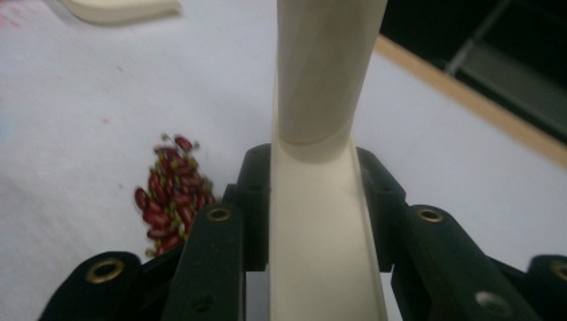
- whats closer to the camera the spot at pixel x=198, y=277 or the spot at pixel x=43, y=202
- The spot at pixel x=198, y=277.
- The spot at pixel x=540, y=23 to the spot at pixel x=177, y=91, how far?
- 151.0 cm.
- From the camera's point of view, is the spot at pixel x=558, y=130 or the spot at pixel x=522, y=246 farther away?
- The spot at pixel x=558, y=130.
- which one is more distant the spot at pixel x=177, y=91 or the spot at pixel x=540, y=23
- The spot at pixel x=540, y=23.
